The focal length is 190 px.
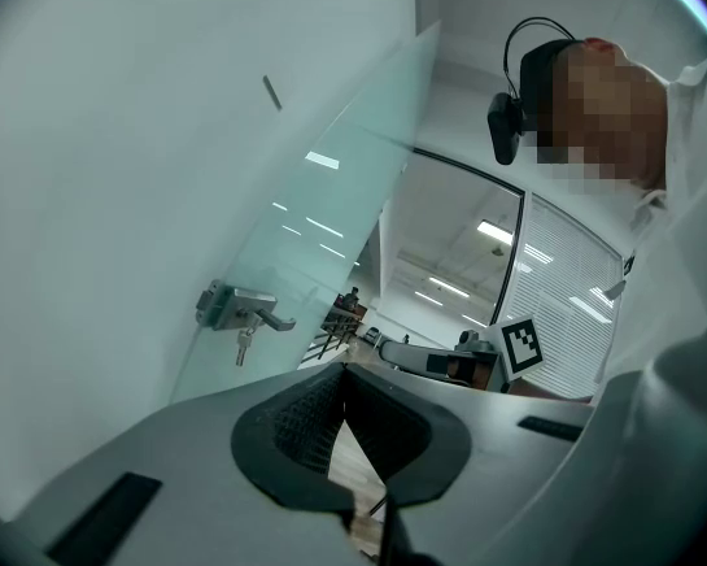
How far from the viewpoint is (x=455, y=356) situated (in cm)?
20.1

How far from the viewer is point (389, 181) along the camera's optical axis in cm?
106.3

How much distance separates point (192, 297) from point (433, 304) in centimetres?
592.2

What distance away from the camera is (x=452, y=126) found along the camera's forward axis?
1165 mm

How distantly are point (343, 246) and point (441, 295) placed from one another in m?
5.45

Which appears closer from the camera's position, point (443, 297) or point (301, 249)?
point (301, 249)

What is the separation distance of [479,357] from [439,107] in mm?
1926

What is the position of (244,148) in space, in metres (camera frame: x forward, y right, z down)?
(0.319, -0.225, -0.278)

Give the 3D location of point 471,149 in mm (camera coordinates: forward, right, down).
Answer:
(1122, 865, -940)

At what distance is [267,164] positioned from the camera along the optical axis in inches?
15.62

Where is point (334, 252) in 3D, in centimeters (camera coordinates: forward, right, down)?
(74.8, -7.5, -11.8)

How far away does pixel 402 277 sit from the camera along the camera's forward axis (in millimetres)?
5773

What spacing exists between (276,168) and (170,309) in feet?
1.39

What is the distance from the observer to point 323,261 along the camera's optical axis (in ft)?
2.24

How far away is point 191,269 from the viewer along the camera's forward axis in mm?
347

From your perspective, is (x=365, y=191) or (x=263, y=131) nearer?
(x=263, y=131)

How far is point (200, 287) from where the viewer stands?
1.278 ft

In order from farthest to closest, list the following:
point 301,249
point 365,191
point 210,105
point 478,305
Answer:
point 478,305 → point 365,191 → point 301,249 → point 210,105

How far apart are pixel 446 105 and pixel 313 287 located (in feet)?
6.00

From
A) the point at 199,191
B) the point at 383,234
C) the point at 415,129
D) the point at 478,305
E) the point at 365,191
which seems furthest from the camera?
the point at 478,305

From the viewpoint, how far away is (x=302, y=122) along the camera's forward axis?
1.345ft

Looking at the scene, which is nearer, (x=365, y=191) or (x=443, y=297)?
(x=365, y=191)

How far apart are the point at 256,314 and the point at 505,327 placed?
39.5 centimetres
